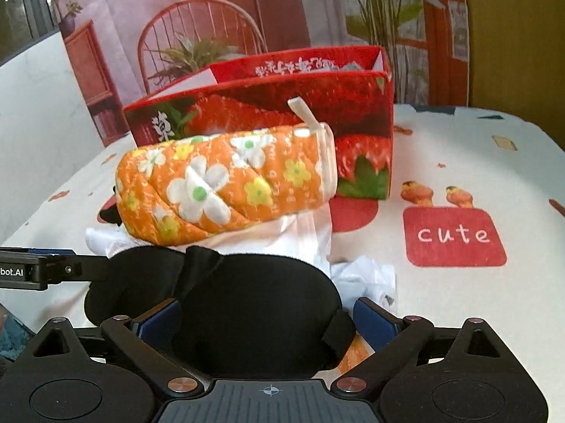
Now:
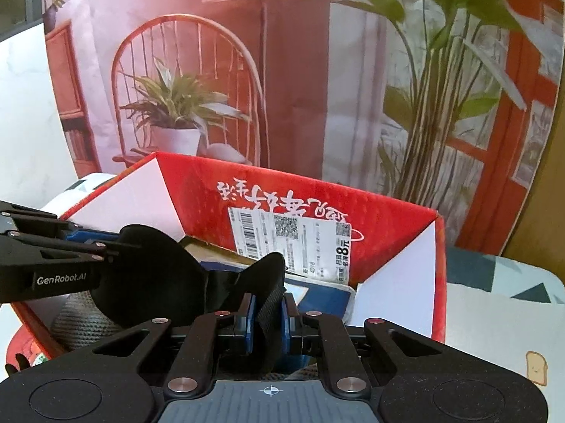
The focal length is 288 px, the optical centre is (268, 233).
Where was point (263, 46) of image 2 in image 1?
[257, 8]
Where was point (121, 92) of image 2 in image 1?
[148, 65]
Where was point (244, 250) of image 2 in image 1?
hidden
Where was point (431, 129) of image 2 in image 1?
[383, 36]
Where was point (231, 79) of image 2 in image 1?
[238, 34]
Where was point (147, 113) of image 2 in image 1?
[173, 76]
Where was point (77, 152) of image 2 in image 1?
[107, 130]
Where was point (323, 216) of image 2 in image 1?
[321, 66]
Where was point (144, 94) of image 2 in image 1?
[169, 61]
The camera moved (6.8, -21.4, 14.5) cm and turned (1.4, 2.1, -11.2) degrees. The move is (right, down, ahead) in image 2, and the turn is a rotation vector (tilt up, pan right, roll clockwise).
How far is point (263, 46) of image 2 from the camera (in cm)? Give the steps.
Match in image 1: (257, 8)
Lens distortion: too large to triangulate
Estimated depth ~ 39.9 cm
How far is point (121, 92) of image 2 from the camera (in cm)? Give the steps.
Match in image 1: (148, 65)
Lens distortion: too large to triangulate
Estimated depth ~ 56.0 cm
